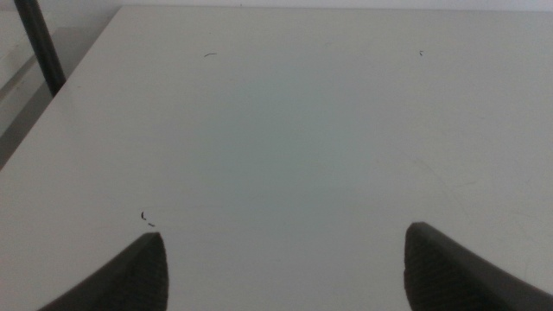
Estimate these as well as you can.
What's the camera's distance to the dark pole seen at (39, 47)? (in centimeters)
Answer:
I'd say 38.7 cm.
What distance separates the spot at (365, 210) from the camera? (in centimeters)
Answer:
I'd estimate 29.3 cm.
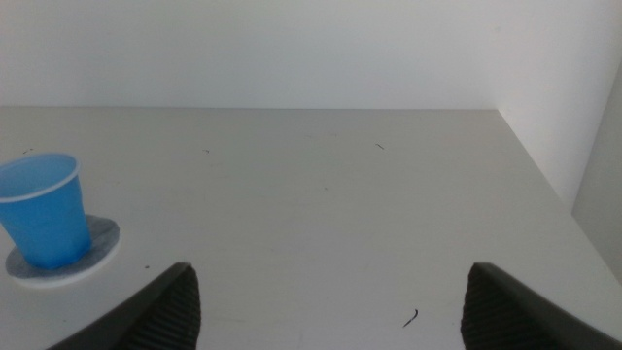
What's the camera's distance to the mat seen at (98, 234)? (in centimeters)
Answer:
I'd say 39.8 cm.
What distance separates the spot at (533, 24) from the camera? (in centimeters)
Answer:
I'd estimate 57.8 cm.
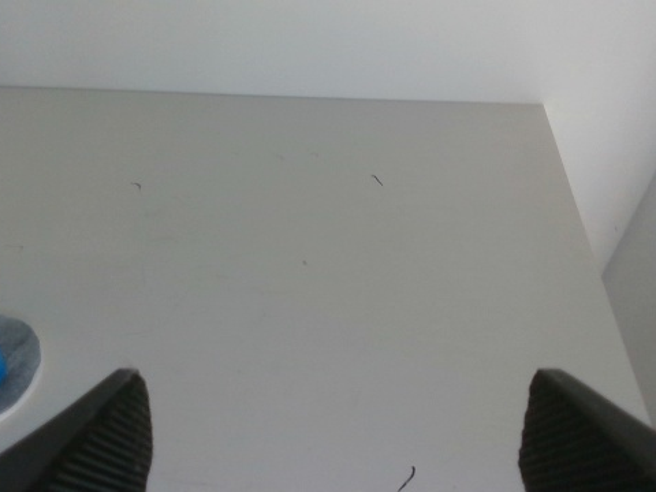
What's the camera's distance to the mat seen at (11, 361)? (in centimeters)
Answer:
I'd say 41.8 cm.
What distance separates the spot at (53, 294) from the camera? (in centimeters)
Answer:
I'd estimate 46.4 cm.
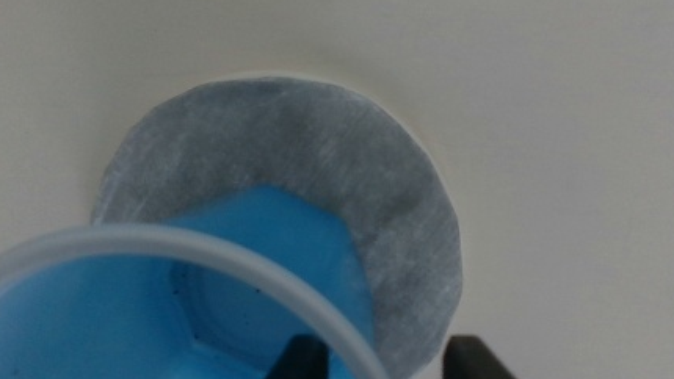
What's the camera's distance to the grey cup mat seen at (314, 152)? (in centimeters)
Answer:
I'd say 17.0 cm.
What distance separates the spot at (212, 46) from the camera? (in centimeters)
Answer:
I'd estimate 17.1 cm.
